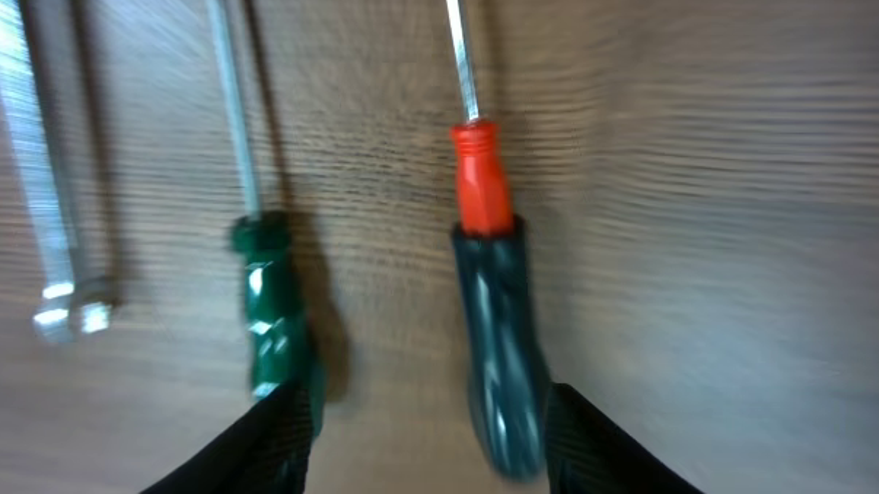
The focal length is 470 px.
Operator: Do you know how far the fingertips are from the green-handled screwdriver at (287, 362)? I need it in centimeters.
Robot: 5.0
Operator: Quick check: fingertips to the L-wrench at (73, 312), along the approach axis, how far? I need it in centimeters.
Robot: 4.9
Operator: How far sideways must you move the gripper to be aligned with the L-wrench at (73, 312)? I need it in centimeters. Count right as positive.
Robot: -11.0
